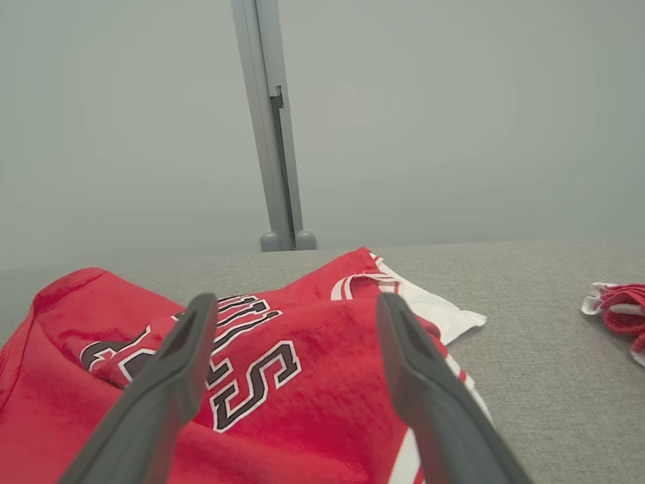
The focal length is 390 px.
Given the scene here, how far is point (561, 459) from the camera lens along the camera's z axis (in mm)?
203

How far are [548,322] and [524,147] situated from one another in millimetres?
462

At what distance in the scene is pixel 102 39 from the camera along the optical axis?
633 mm

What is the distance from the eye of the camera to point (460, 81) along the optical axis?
2.093ft

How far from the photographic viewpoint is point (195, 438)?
7.77 inches

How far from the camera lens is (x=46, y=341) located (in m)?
0.278

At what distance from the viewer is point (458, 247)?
43.4cm

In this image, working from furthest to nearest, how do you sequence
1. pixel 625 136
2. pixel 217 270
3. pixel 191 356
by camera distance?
pixel 625 136
pixel 217 270
pixel 191 356

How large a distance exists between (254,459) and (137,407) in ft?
0.484

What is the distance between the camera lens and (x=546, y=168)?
69.3cm

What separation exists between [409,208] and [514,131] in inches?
8.00

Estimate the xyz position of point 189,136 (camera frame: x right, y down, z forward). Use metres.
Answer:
(-0.240, -0.190, 0.702)

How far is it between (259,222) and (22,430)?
23.21 inches

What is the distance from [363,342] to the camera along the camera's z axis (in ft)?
0.682

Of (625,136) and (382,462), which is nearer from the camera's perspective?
(382,462)

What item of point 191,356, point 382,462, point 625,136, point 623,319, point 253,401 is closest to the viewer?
point 191,356

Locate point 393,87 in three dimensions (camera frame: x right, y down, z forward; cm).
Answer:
(11.0, -24.2, 64.7)

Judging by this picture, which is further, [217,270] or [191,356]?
[217,270]

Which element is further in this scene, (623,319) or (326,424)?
(623,319)

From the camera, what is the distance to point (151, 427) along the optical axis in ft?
0.206

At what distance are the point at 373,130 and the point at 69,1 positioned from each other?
530mm

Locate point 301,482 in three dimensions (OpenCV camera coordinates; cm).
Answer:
(-1.0, 11.3, 17.7)
